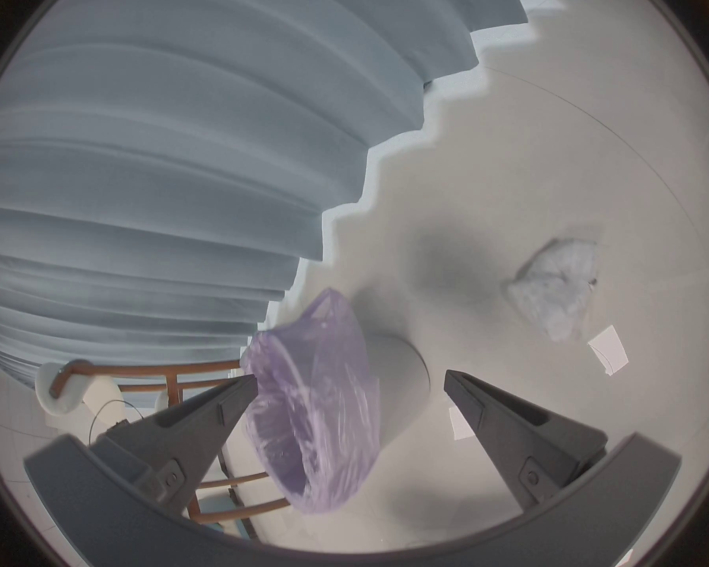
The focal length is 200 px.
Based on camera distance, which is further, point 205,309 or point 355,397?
point 205,309

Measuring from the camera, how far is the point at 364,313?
43.8 cm

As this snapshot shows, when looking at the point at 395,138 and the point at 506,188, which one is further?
the point at 395,138

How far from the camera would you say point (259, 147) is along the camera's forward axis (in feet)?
0.892

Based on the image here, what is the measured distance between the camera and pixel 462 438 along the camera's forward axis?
255 mm

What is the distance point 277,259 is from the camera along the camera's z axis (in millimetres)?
581

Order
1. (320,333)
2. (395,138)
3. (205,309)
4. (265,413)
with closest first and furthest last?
(320,333) < (265,413) < (395,138) < (205,309)

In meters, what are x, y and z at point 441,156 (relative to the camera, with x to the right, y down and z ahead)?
(0.159, -0.229, 0.314)

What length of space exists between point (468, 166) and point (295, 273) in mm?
547

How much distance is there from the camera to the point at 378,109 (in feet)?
0.959

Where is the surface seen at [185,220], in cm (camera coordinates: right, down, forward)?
(-32.2, -11.8, 30.8)

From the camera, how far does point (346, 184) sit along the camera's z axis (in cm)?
40.6

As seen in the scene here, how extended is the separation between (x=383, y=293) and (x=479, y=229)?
0.696 ft

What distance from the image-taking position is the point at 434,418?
30.2 centimetres

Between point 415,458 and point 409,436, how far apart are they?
0.152 feet

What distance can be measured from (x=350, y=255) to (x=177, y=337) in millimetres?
804

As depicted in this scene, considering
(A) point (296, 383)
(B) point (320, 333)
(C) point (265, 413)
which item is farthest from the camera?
(C) point (265, 413)

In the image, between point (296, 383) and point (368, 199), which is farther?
point (368, 199)

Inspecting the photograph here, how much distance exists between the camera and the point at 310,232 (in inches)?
19.65

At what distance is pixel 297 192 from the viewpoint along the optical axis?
0.441 m

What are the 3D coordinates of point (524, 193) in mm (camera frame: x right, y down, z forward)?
(240, -124, 219)

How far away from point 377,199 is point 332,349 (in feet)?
1.129
